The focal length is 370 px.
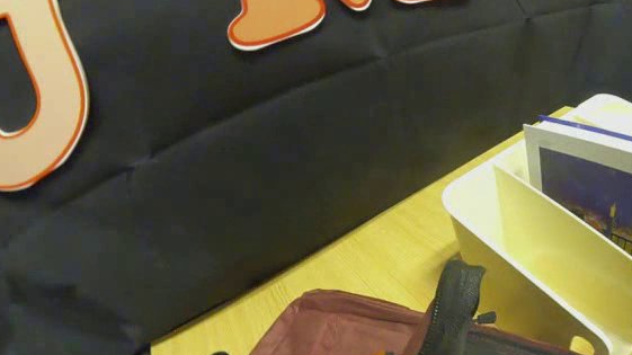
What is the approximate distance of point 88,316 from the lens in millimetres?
512

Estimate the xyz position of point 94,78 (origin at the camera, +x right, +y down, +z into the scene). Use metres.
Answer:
(-0.286, -0.147, 0.378)

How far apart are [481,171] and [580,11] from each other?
0.576 metres

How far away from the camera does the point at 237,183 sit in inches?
20.14

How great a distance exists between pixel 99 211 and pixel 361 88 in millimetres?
428

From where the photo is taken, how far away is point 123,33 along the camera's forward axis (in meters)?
0.367

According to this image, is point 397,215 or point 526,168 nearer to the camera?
point 526,168

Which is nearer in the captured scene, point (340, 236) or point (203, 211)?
point (203, 211)

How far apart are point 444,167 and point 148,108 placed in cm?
49.8

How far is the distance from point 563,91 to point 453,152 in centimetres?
34.6

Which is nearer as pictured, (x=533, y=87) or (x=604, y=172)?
(x=604, y=172)

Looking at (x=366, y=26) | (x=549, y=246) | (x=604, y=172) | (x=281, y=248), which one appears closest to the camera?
(x=604, y=172)

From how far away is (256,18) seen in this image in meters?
0.411

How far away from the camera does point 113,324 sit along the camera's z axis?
0.536 m

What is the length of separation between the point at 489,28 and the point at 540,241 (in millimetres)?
424

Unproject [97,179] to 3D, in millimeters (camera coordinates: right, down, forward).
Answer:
(-305, -6, 435)

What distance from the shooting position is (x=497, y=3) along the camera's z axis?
1.679 ft

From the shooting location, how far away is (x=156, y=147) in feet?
1.463

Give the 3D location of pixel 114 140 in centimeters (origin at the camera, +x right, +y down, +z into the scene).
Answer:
(-26.8, -6.2, 42.2)

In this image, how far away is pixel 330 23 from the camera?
44.8cm

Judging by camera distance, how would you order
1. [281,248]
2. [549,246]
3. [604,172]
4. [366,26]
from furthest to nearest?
1. [281,248]
2. [366,26]
3. [549,246]
4. [604,172]

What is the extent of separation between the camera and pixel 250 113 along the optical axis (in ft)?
1.548

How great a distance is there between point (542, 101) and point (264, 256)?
0.659 metres
